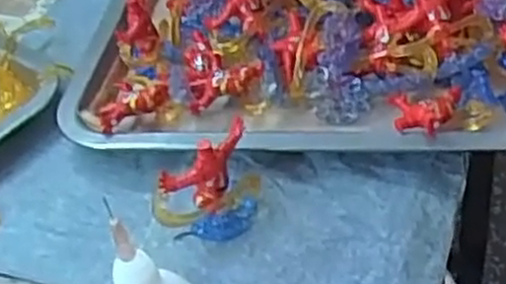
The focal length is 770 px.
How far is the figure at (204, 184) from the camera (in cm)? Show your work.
Edges: (235, 117), (235, 238)
Actual span ≈ 5.8 cm
Span in pixels = 238 - 117 = 121 px
Distance = focal length × actual span / span in pixels = 770 × 5.8 / 121 = 36.9 cm
